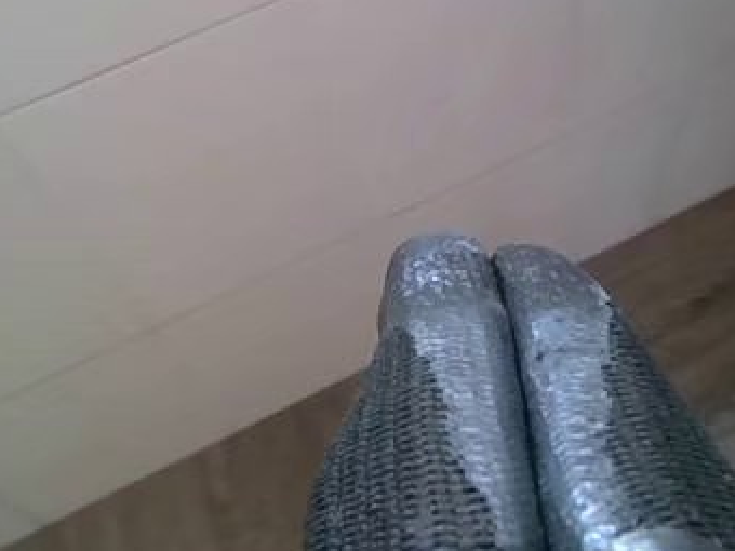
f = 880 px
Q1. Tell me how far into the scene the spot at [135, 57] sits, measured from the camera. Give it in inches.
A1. 19.8

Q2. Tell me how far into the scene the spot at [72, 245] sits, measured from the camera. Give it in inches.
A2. 23.4

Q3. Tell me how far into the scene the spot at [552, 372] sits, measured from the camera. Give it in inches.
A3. 2.6

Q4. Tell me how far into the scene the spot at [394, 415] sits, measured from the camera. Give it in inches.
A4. 2.6

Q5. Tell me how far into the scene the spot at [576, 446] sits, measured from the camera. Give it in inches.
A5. 2.4

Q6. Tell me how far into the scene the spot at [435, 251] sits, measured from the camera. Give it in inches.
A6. 3.5

